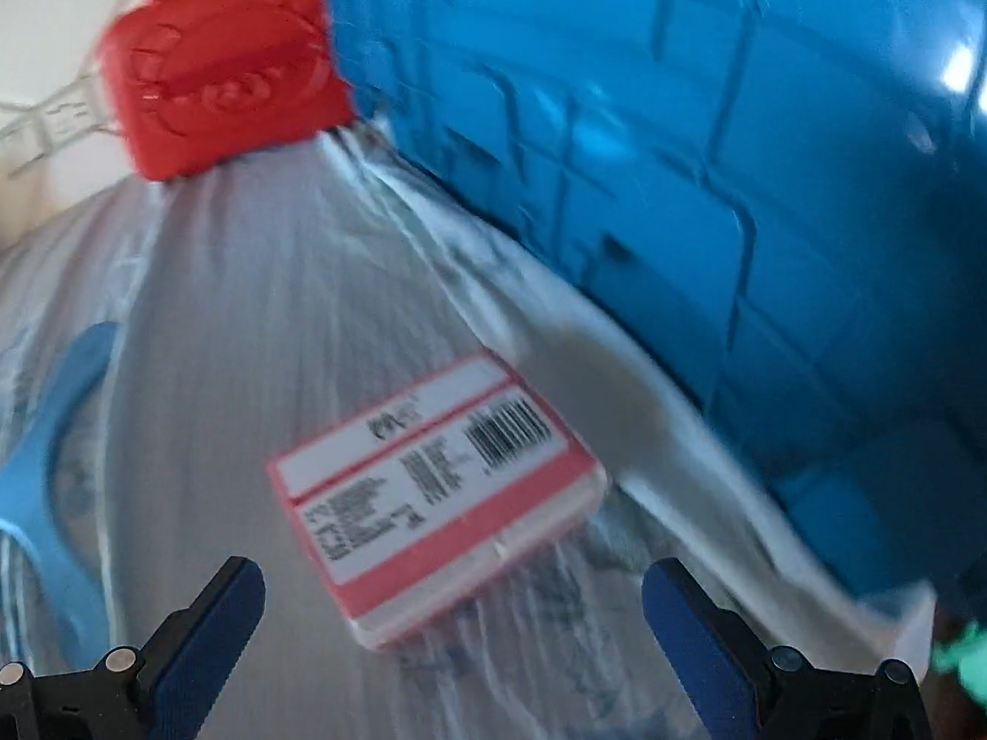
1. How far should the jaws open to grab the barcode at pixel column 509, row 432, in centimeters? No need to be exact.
3
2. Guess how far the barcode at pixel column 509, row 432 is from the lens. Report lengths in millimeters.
171
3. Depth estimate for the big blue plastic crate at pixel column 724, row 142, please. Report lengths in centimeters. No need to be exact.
9
